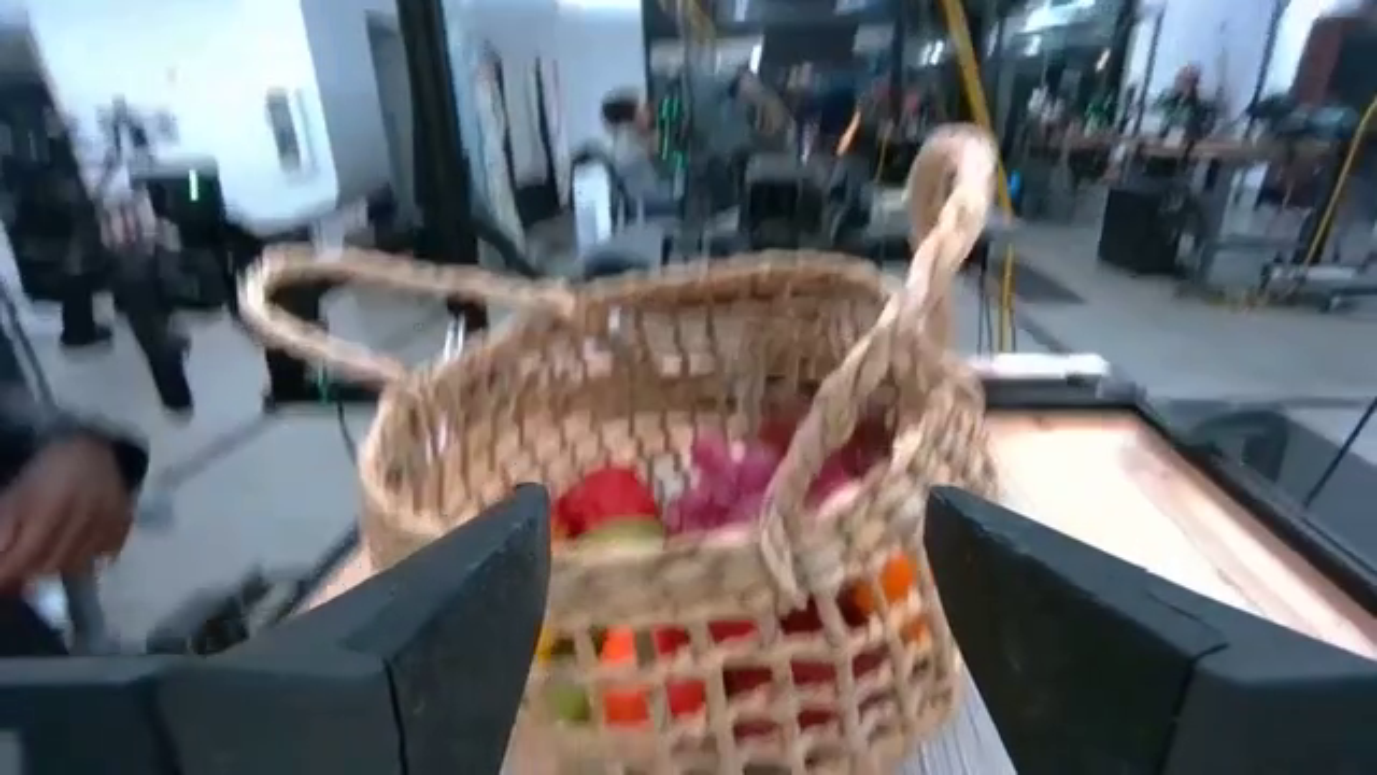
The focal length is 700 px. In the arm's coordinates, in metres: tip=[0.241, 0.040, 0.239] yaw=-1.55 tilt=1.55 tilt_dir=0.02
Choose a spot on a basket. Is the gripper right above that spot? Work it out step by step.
Basket: at (637, 362)
Going straight down, the gripper lands: below the image
Offset right in the image ≈ -0.047 m
Offset up in the image ≈ 0.366 m
Image right, in the arm's axes = (cos(yaw), sin(yaw)) = (cos(-1.55), sin(-1.55)) = (0.021, -1.000)
Image up, in the arm's axes = (-sin(yaw), cos(yaw)) = (1.000, 0.021)
Move = offset right × image right + offset up × image up = -0.047 × (0.021, -1.000) + 0.366 × (1.000, 0.021) = (0.365, 0.055) m
Goal = tip + move = (0.241, 0.040) + (0.365, 0.055) = (0.606, 0.095) m
Length of the move = √(0.365² + 0.055²) = 0.369 m
Lined up (within 0.02 m)? 0.369 ≥ 0.02, so no
